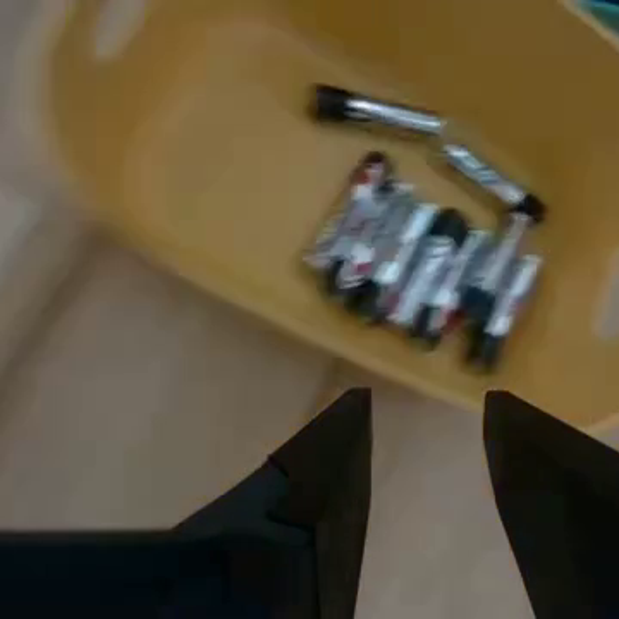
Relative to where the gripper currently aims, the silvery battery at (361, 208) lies 0.01 m left and 0.03 m up.
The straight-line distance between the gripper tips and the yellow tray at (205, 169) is 0.10 m.
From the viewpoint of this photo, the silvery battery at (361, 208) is 0.18 m away.
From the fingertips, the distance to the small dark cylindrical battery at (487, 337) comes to 0.08 m.
